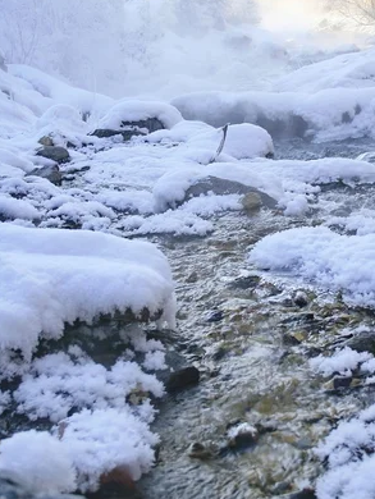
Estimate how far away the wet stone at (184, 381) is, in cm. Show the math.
Endpoints: (164, 385), (200, 373)
Physical size: about 16.3 cm
Apparent size = sqrt((200 - 164)^2 + (385 - 373)^2) = 38 px
Focal length: about 520 px
Distance from the camera = focal length * physical size / apparent size = 520 * 16.3 / 38 = 223.1 cm
